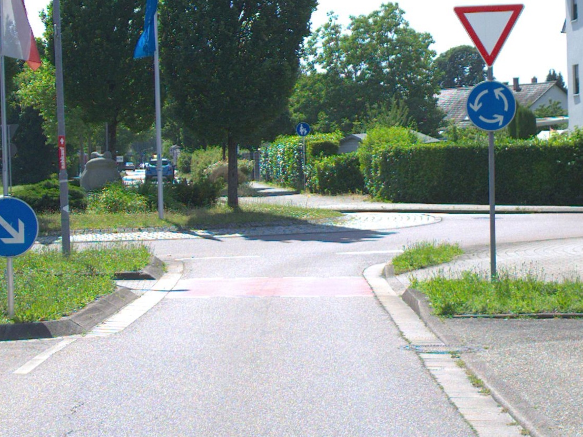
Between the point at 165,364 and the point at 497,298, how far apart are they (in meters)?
5.97

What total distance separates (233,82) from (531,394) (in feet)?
98.2

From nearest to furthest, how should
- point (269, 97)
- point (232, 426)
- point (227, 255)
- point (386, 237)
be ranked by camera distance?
1. point (232, 426)
2. point (227, 255)
3. point (386, 237)
4. point (269, 97)

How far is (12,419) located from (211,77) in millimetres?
31180

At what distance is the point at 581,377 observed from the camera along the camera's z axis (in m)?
13.5

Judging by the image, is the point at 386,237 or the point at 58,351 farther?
the point at 386,237

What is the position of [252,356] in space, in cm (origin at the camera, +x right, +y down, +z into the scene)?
(-33, 115, 1523)

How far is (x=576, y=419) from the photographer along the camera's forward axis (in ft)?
37.2

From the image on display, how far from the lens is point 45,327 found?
17203mm

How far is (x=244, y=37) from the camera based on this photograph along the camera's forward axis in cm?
4200

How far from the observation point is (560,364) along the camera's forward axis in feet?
47.5

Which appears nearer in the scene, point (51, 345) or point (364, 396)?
point (364, 396)

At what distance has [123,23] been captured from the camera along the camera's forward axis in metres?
48.5

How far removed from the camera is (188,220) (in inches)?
1589

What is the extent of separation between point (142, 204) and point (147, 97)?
700 cm

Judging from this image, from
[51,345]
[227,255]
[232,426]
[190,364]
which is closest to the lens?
[232,426]

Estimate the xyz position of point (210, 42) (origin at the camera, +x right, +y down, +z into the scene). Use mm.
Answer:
(-1886, -4087, 42099)

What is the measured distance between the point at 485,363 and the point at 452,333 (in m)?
2.86

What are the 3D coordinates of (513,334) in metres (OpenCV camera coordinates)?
(2.12, 1.09, 17.28)

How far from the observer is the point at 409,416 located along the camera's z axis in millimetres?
11573

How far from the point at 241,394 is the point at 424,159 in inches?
1967

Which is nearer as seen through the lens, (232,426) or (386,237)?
(232,426)

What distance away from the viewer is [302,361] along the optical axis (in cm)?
1482
